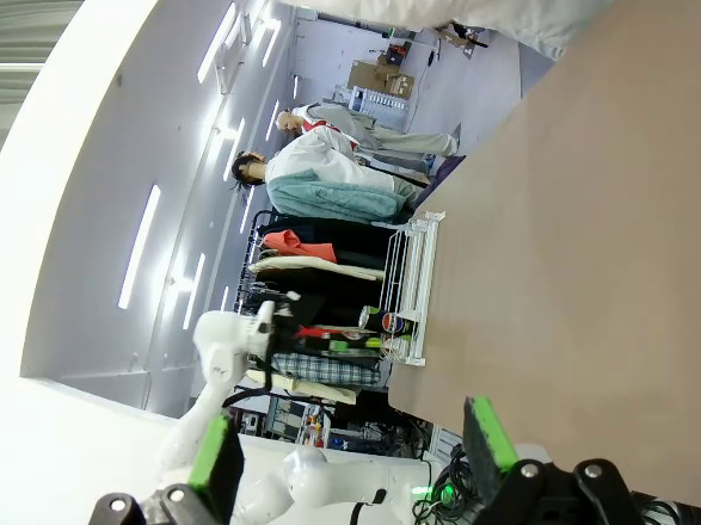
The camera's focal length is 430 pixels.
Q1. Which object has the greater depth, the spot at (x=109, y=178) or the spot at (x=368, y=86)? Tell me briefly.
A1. I'd go with the spot at (x=368, y=86).

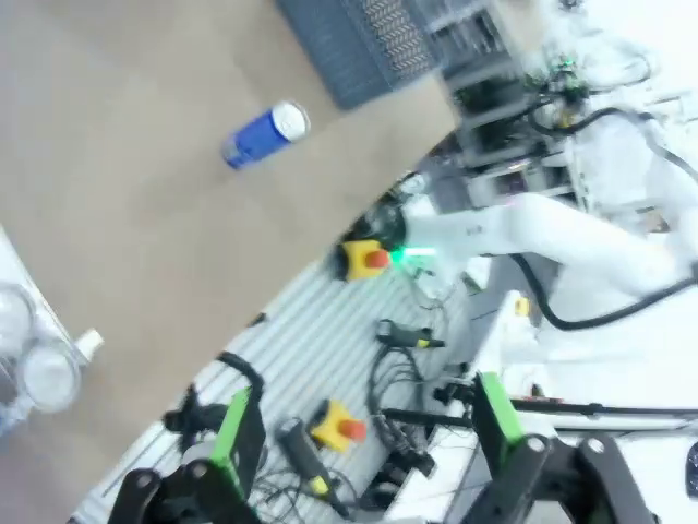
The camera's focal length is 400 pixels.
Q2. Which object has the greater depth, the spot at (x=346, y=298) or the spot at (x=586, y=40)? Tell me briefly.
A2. I'd go with the spot at (x=586, y=40).

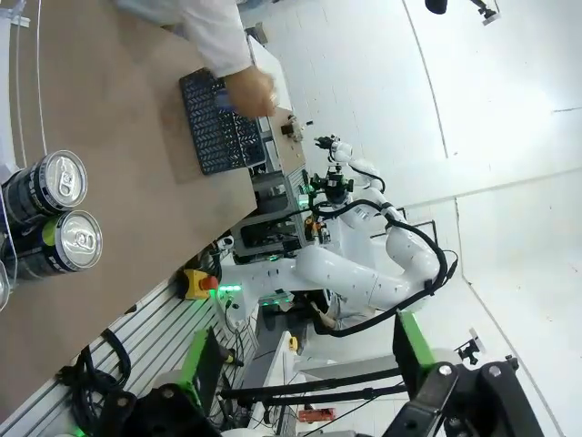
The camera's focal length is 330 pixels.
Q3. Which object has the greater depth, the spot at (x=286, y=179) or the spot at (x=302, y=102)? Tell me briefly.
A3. I'd go with the spot at (x=302, y=102).

